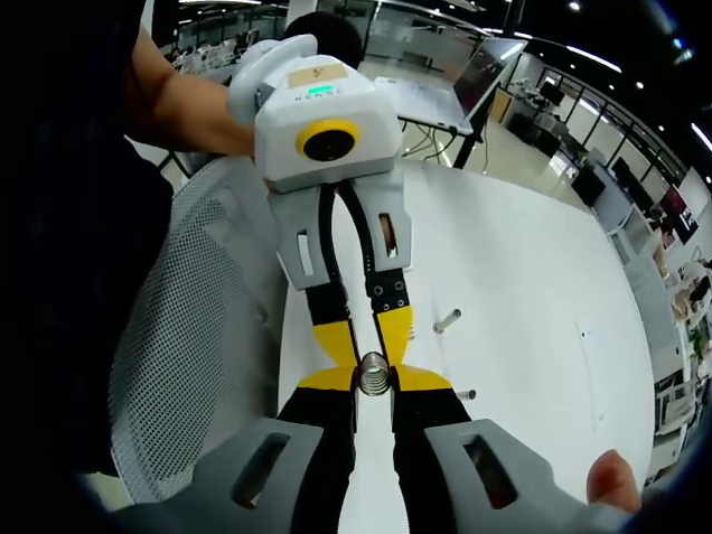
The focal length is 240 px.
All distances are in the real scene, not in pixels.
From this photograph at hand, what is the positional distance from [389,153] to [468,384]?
0.299 metres

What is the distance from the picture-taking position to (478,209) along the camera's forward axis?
0.479 meters

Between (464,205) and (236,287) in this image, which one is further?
(464,205)

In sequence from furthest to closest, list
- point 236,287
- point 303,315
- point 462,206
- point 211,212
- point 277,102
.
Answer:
1. point 462,206
2. point 303,315
3. point 236,287
4. point 211,212
5. point 277,102

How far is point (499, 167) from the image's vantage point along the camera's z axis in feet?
7.907

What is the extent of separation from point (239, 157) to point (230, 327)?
0.658 ft

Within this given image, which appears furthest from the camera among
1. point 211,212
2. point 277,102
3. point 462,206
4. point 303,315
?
point 462,206

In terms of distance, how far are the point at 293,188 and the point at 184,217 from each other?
0.147 m

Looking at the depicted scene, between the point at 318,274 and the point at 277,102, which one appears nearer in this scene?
the point at 277,102

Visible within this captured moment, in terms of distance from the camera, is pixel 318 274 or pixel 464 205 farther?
pixel 464 205

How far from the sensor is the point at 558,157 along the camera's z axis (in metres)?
3.266

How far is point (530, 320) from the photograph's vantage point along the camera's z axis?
0.332m

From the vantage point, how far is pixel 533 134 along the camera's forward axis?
3.234m

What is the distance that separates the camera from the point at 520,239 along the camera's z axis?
0.449m

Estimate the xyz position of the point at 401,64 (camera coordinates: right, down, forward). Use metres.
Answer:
(1.015, -4.828, 4.066)

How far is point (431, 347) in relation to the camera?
0.294m

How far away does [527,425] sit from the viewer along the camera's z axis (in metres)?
0.226

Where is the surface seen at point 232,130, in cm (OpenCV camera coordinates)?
(-11.9, -12.8, 17.6)

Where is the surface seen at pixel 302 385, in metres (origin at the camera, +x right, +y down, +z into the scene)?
(-0.022, 0.048, 0.086)

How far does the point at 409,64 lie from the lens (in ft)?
13.502

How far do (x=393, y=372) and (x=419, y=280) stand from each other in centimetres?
26.0

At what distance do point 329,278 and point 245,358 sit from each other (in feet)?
0.668

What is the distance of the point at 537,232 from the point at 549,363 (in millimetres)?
350
